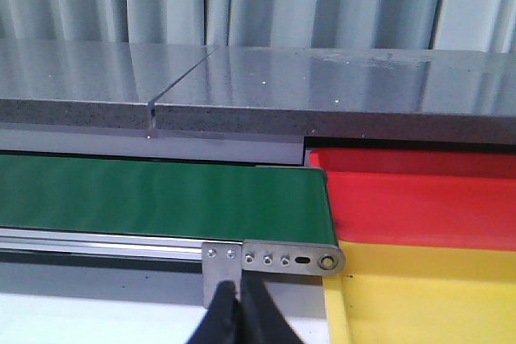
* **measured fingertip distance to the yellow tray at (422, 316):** 29.7 cm
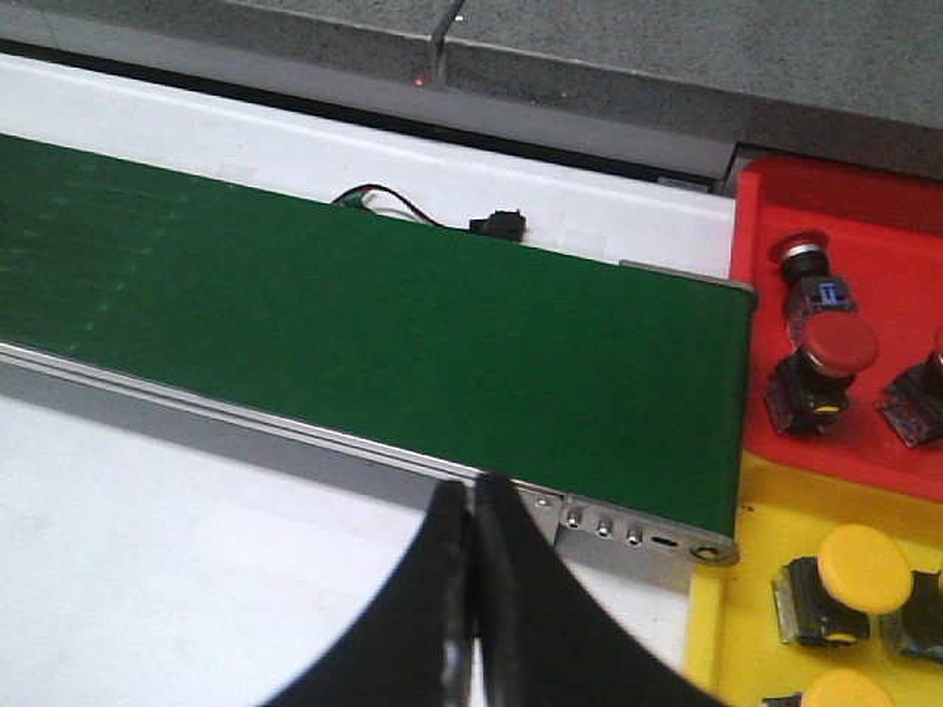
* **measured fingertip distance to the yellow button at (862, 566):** 26.2 cm
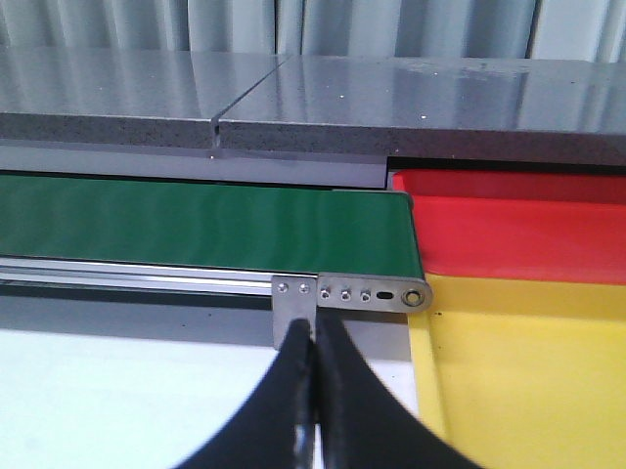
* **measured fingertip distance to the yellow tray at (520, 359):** 29.8 cm
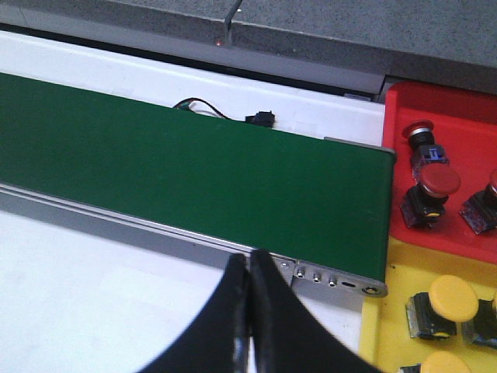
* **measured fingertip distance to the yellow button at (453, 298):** 26.3 cm
